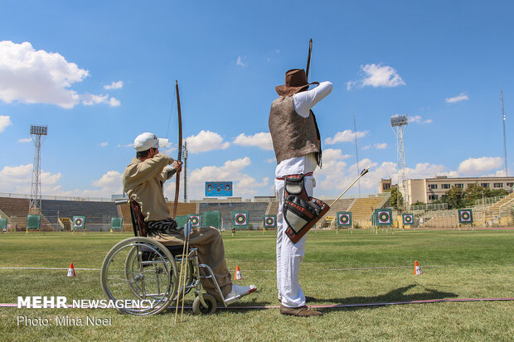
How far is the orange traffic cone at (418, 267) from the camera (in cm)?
542.6
